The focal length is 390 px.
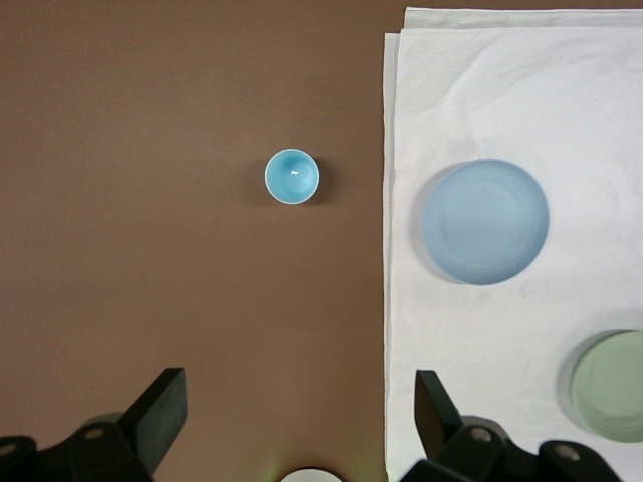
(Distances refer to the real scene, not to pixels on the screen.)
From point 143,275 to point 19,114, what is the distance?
32.0 centimetres

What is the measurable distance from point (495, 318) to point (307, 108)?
1.506 feet

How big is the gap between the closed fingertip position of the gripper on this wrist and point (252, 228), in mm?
492

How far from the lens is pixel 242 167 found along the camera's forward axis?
24.54 inches

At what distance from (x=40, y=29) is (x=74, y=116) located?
5.32 inches

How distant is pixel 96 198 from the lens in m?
0.636

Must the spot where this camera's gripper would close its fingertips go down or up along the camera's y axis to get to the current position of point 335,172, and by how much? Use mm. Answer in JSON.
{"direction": "up", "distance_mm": 179}

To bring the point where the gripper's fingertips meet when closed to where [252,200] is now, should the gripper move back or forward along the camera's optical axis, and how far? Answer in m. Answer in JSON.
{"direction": "forward", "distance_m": 0.466}

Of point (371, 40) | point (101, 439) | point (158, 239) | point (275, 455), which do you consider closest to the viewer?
point (101, 439)

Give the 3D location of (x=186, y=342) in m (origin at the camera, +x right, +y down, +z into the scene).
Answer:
(-0.238, 0.168, 0.667)

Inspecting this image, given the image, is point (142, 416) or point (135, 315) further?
point (135, 315)

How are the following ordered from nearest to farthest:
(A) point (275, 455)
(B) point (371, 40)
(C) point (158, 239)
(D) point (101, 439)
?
(D) point (101, 439)
(B) point (371, 40)
(C) point (158, 239)
(A) point (275, 455)

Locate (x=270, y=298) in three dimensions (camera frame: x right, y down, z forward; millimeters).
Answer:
(-90, 89, 652)

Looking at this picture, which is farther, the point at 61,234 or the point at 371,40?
the point at 61,234

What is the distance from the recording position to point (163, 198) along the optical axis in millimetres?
633

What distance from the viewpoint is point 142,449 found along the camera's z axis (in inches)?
4.62

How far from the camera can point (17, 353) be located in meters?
0.678

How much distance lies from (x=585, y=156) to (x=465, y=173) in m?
0.189

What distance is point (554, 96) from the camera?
1.940 ft

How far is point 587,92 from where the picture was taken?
1.932 feet

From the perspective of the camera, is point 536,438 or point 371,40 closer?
point 371,40

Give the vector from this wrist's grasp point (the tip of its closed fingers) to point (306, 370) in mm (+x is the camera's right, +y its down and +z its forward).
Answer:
(-20, 152, 503)

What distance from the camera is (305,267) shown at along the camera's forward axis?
25.33 inches

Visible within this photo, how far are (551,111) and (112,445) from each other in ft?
2.260

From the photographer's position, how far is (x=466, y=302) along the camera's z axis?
64.2cm

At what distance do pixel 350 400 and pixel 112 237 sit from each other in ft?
1.602

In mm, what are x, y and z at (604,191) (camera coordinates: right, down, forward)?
(443, -86, 611)
